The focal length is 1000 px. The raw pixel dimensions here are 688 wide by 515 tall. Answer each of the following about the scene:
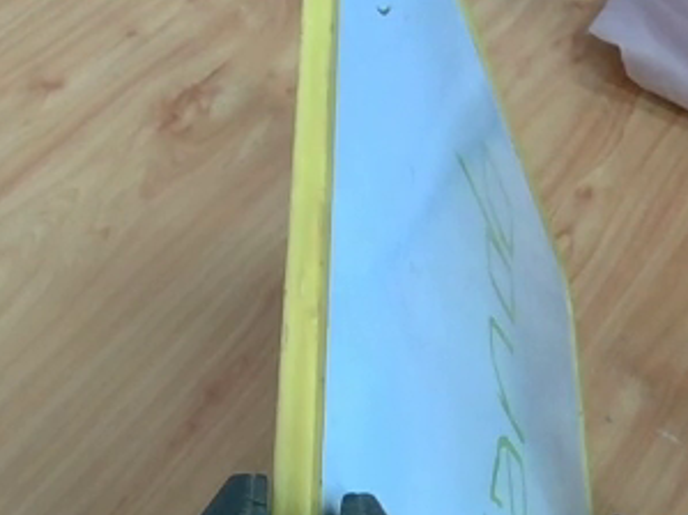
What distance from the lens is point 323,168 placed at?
0.556 ft

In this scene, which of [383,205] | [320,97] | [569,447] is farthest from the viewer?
[569,447]

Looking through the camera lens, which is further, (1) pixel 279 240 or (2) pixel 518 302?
(1) pixel 279 240

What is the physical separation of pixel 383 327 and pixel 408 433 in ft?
0.069

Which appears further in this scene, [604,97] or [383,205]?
[604,97]

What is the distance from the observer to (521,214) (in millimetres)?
369

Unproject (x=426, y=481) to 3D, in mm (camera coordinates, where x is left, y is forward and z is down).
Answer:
(-16, 192, 44)

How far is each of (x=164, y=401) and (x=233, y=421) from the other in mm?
31

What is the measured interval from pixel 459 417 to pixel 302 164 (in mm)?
84

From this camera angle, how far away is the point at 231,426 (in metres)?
0.417

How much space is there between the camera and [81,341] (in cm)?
42.8

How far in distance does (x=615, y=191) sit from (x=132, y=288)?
25.5 centimetres

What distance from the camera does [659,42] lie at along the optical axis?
56.2 centimetres

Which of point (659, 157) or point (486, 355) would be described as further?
point (659, 157)

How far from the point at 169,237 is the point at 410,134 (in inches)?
9.93

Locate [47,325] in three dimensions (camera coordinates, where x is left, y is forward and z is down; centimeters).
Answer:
(13.0, 42.9, 3.0)

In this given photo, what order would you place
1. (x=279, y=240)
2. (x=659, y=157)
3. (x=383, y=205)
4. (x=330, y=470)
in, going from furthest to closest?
(x=659, y=157) → (x=279, y=240) → (x=383, y=205) → (x=330, y=470)

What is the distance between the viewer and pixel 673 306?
1.623ft

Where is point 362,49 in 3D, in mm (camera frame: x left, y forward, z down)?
(-3, 207, -41)

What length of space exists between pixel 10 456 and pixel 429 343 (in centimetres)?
24.4

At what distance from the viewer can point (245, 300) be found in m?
0.454

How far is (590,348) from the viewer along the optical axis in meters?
0.473

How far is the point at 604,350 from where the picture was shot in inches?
18.62
